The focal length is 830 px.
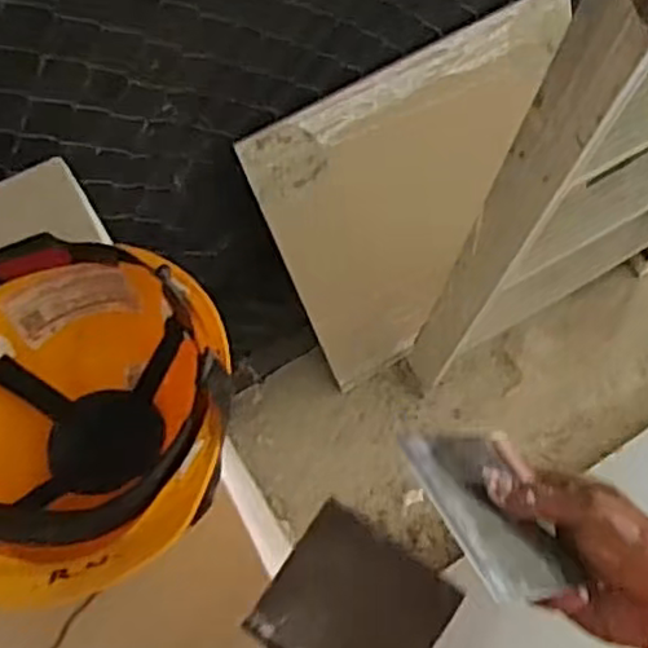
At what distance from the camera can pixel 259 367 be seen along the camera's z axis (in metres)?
1.542

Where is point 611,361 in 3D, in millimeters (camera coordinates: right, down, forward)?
(552, 71, 1559)

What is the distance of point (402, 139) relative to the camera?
1317mm

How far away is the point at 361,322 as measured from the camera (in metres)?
1.509

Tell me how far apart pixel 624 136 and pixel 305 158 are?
0.549 meters

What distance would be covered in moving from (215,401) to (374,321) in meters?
0.962

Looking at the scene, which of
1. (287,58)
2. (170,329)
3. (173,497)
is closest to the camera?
(173,497)

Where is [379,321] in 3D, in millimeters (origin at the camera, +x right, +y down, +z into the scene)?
(104, -7, 1522)

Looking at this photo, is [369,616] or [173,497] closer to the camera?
[369,616]

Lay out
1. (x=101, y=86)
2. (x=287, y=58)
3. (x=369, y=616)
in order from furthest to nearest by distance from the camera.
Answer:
(x=287, y=58) → (x=101, y=86) → (x=369, y=616)

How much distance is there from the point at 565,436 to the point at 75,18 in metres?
1.114

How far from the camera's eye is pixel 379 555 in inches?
19.47

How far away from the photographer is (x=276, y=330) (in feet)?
4.825

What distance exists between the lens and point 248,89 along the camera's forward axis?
1.134 metres

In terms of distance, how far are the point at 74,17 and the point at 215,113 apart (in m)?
0.277

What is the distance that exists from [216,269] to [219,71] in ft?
1.115

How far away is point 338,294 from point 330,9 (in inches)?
20.61

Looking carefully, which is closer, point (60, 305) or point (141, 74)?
point (60, 305)

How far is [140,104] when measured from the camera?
3.349 ft

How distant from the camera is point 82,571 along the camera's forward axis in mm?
526

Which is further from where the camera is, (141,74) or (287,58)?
(287,58)

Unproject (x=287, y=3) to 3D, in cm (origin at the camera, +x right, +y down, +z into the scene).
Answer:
(-4.5, -40.3, 101.7)

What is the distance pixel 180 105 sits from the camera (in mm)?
1089
